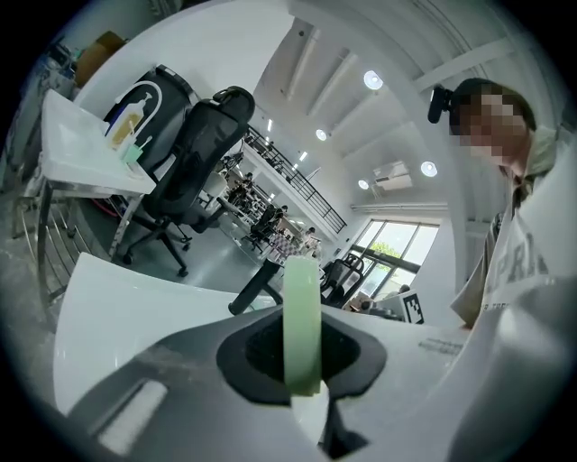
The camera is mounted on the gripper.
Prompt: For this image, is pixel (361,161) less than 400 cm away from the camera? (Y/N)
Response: N

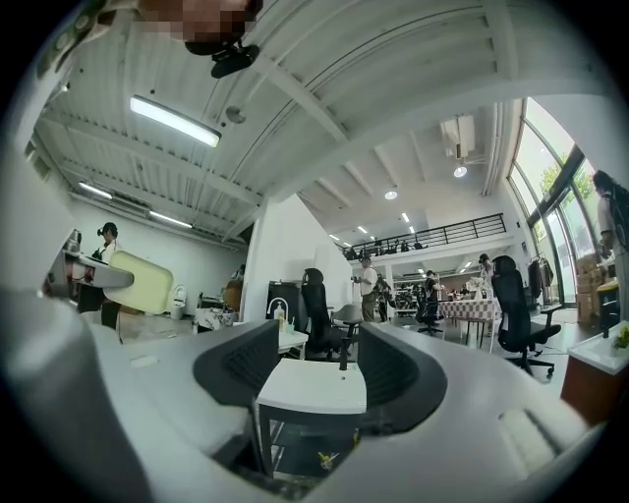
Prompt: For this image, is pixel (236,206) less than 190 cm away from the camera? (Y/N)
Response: N

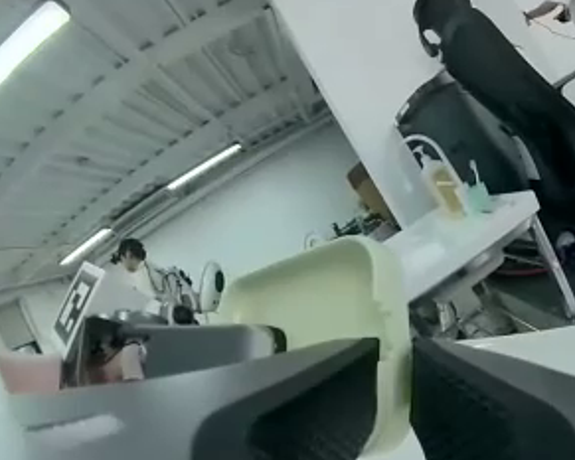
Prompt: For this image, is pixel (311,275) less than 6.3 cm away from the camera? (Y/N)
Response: N

